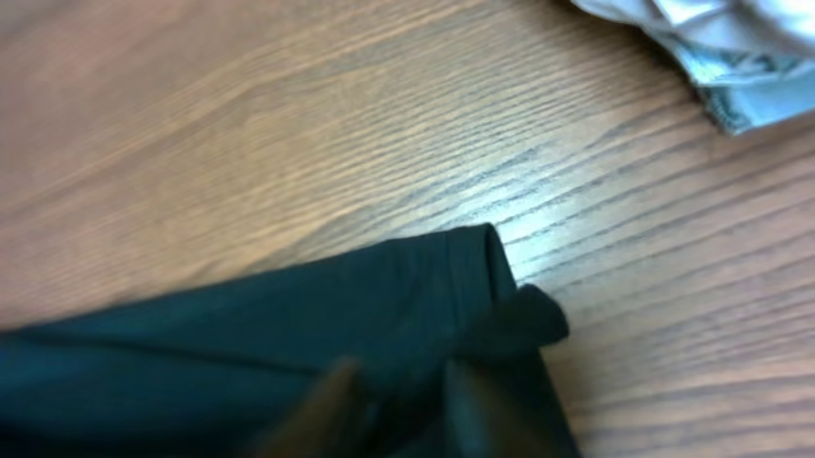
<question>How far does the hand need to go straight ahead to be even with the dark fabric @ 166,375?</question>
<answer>11.1 cm</answer>
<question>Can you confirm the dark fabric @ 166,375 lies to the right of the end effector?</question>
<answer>nope</answer>
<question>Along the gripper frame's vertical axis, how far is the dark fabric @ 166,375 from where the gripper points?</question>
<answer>down by 10.9 cm</answer>
